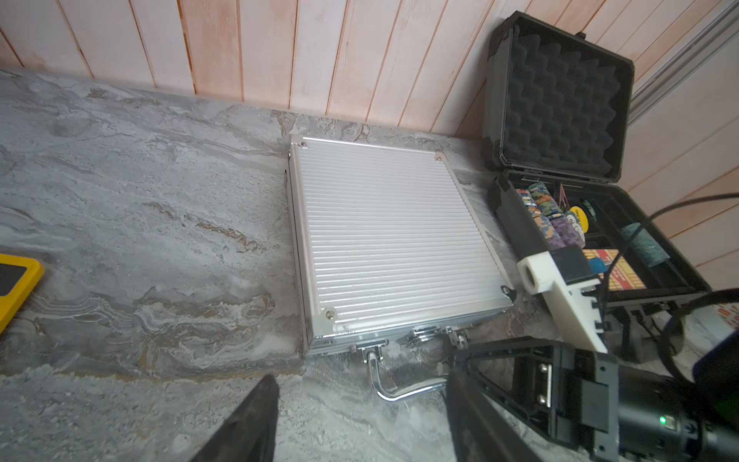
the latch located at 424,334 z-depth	22.4 cm
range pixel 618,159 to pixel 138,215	76.2 cm
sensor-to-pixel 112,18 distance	30.8 cm
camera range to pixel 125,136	29.1 cm
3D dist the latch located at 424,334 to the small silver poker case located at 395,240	8.1 cm
